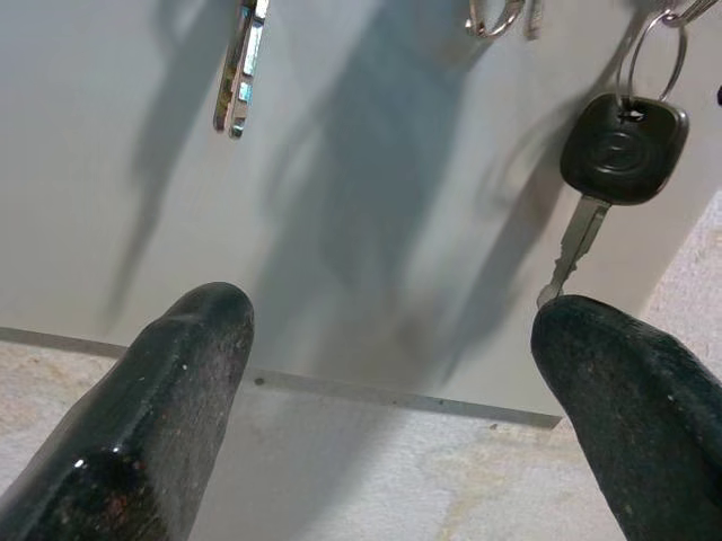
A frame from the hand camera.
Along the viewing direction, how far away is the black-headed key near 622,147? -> ~5.9 inches.
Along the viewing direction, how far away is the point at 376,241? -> ~6.7 inches.
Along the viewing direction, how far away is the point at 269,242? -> ~6.4 inches.
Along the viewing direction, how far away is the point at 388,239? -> ~6.7 inches.
